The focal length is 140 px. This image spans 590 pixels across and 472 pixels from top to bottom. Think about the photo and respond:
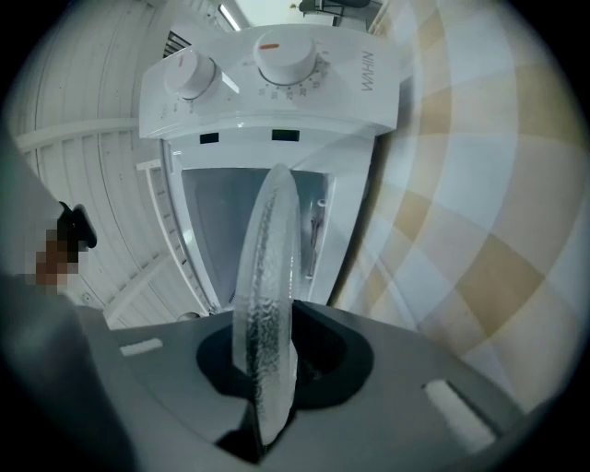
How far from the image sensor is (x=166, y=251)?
174.7 cm

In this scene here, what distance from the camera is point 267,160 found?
126 millimetres

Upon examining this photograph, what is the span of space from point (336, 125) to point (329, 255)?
0.474 ft

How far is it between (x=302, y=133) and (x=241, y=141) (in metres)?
0.058

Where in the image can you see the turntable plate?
[268,277]

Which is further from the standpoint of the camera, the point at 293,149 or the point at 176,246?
the point at 176,246

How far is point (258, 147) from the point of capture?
11.7 centimetres

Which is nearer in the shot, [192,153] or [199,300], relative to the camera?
[192,153]

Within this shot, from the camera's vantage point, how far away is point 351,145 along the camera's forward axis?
10.9 centimetres

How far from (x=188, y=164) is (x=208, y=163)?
0.029m

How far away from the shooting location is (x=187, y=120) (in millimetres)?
95

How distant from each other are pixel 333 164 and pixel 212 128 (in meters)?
0.125

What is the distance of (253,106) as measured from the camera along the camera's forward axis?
0.295ft

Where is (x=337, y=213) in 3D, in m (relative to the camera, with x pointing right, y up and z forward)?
(0.049, 0.022, 0.145)

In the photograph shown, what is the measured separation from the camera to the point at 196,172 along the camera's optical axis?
0.507ft

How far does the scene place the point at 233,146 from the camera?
0.383 feet

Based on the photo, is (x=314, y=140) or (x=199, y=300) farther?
(x=199, y=300)

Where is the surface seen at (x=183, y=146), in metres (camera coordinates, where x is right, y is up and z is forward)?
(-0.121, 0.097, 0.116)
